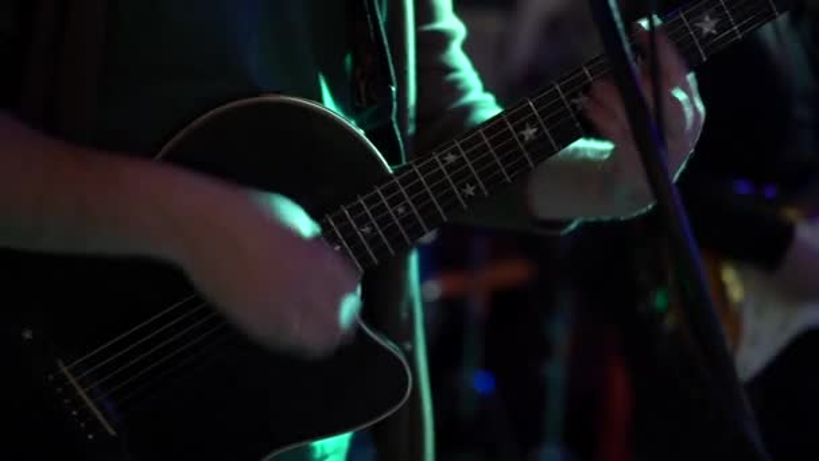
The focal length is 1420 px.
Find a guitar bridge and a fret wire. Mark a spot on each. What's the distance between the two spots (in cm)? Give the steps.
Guitar bridge: at (81, 406), depth ≈ 118.3 cm
Fret wire: at (394, 216), depth ≈ 126.3 cm
Difference in the image plane ≈ 30.5 cm
Depth difference = 126.3 - 118.3 = 8.0 cm
Total distance = √(difference in the image plane² + depth difference²) = √(30.5² + 8.0²) = 31.5 cm
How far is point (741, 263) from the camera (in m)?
1.89
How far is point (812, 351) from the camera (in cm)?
185.9
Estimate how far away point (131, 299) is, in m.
1.19
